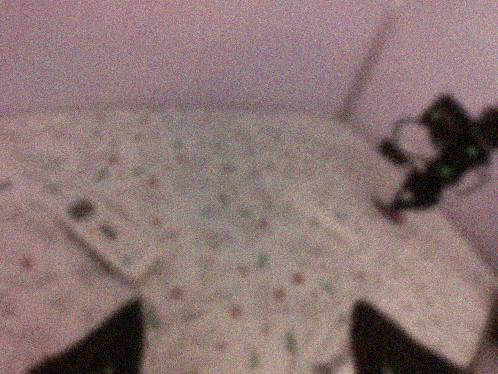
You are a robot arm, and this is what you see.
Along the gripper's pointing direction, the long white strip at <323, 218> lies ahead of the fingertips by 0.285 m.
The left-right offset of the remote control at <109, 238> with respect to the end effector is 0.141 m to the left.
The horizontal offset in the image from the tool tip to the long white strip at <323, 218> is 0.121 m to the right.
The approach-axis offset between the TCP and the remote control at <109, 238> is 0.132 m.
